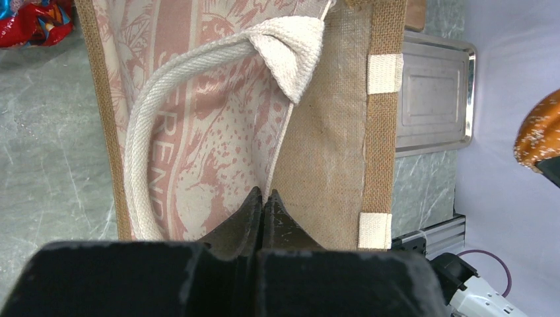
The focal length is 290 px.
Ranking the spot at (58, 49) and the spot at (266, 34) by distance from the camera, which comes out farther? the spot at (58, 49)
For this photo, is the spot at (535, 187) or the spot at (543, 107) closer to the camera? the spot at (543, 107)
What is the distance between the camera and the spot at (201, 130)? 195 mm
